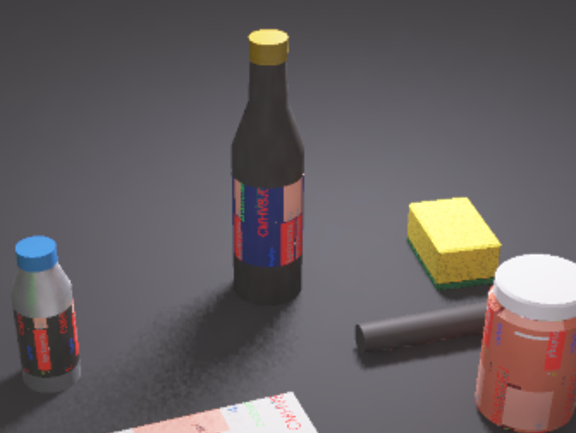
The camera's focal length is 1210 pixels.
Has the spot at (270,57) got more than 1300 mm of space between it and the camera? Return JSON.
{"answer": false}
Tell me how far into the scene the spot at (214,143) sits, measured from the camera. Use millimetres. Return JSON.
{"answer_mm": 1303}
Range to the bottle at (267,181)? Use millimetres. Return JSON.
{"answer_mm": 977}
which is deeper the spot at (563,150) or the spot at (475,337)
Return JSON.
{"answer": "spot at (563,150)"}
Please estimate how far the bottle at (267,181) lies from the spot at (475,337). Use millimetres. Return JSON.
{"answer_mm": 216}
